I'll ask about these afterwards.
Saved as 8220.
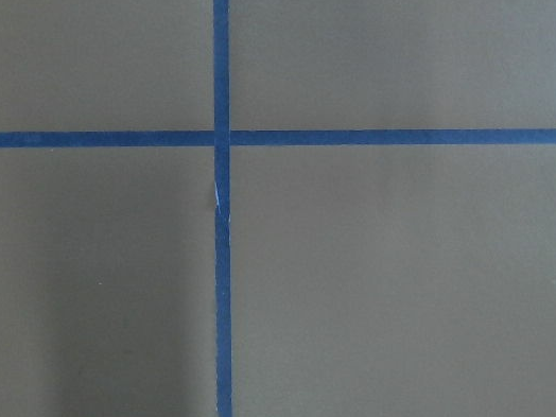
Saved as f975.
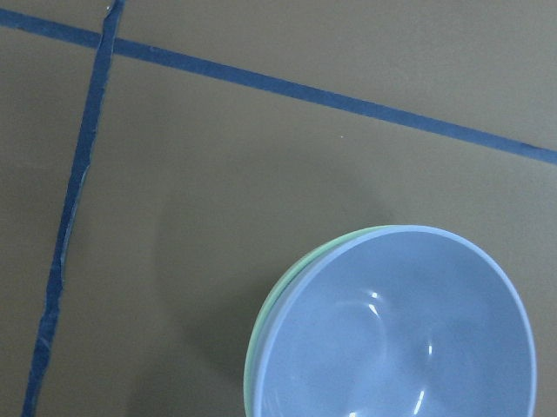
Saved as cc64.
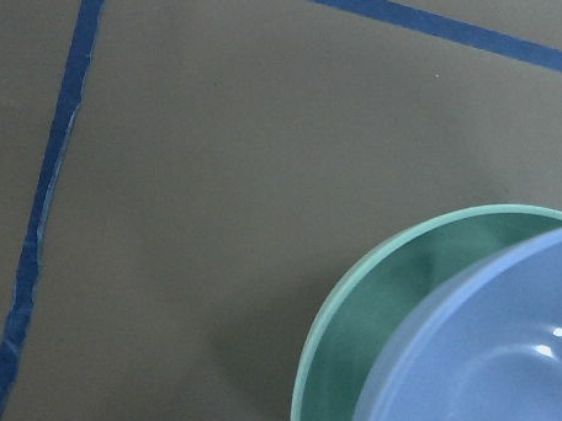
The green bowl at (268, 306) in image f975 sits 21.8 centimeters from the camera.
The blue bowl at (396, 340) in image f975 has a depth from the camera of 25.7 centimeters.
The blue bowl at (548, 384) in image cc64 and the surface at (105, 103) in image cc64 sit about 20.8 centimeters from each other.
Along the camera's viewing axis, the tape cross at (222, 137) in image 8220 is 31.9 centimeters out.
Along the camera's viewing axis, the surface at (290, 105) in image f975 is 26.3 centimeters out.
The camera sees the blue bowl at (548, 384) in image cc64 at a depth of 20.6 centimeters.
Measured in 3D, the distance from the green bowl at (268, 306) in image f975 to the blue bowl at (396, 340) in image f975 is 9.4 centimeters.
